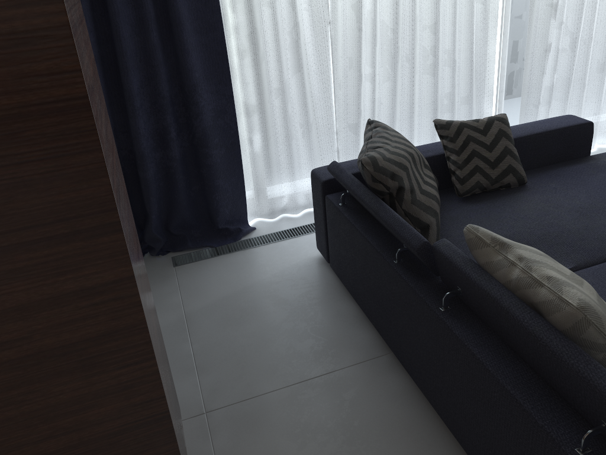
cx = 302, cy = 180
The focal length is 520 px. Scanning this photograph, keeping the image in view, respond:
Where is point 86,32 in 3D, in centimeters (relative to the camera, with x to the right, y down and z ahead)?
(-54, -37, 131)

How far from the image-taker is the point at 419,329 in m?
1.77

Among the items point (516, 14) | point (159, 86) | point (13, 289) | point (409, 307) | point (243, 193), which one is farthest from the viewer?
point (516, 14)

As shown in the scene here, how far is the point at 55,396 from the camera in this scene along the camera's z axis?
1.24m

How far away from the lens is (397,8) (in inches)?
116

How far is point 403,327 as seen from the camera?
190cm

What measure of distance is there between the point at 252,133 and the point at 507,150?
4.50 ft

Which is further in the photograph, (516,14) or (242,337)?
(516,14)

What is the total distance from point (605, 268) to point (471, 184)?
2.30ft

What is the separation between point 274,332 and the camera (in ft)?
7.46

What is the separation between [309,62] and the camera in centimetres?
295

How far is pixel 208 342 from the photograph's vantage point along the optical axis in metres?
2.25

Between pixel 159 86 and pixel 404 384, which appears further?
pixel 159 86

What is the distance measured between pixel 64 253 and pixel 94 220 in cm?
10

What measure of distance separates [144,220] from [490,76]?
7.58ft

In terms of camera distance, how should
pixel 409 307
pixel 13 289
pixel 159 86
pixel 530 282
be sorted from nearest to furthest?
pixel 13 289 < pixel 530 282 < pixel 409 307 < pixel 159 86

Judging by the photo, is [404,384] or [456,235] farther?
[456,235]

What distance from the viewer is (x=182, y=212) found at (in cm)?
294

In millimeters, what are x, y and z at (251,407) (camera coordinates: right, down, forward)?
(-189, 829, 1909)

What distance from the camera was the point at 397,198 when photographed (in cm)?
209

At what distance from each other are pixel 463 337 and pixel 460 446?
1.45 ft

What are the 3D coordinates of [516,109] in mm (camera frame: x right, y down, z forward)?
(1528, -510, 3733)

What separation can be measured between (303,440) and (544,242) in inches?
48.5
